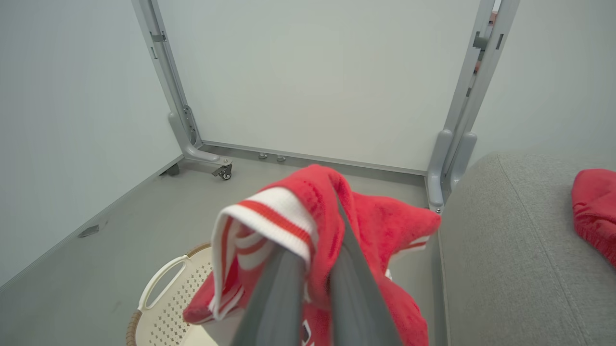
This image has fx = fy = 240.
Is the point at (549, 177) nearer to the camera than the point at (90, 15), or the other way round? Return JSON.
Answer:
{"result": "point at (549, 177)"}
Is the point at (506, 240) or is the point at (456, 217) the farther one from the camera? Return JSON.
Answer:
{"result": "point at (456, 217)"}
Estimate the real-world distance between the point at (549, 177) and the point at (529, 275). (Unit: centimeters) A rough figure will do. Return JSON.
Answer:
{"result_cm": 17}
